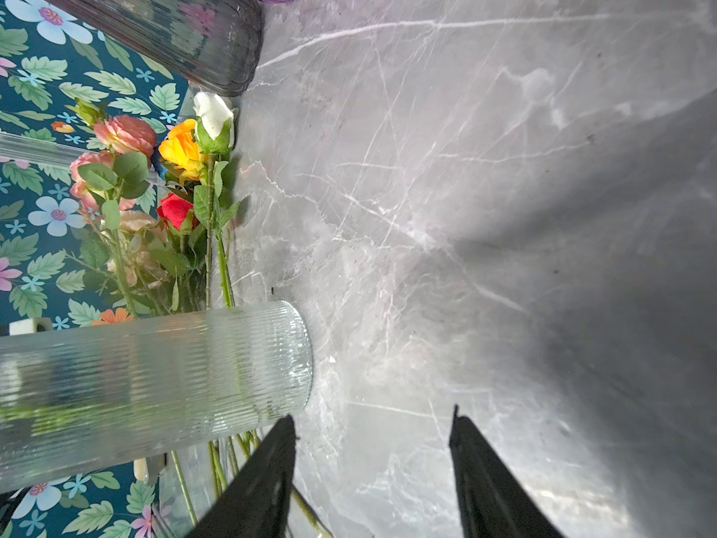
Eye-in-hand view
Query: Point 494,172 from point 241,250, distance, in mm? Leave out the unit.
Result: 279
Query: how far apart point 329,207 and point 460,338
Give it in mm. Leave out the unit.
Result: 123
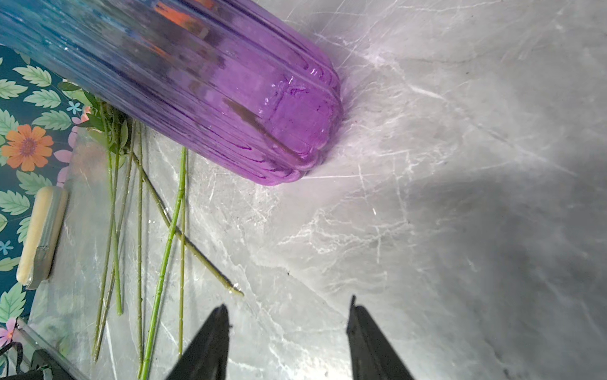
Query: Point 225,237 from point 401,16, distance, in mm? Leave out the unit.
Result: 219
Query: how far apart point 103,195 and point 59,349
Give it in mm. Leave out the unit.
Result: 230
